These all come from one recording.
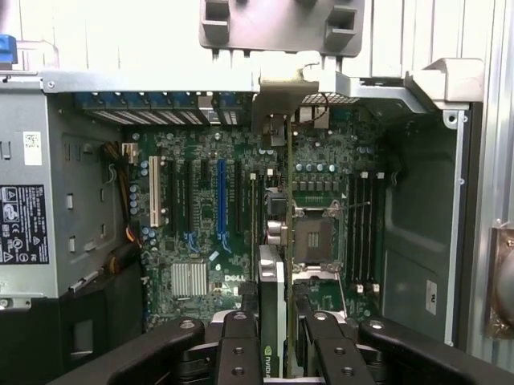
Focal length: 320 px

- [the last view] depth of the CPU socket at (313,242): 0.400 metres
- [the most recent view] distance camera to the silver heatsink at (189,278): 0.396 metres
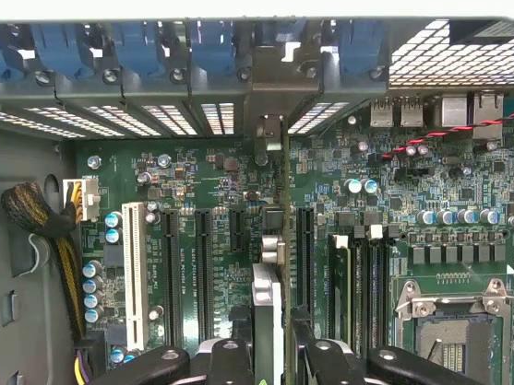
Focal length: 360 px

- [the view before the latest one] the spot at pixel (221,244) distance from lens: 0.398 metres
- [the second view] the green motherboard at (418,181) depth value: 0.225 metres
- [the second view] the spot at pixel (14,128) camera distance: 0.148 metres
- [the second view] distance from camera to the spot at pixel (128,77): 0.107 metres
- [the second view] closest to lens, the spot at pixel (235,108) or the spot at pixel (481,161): the spot at pixel (235,108)
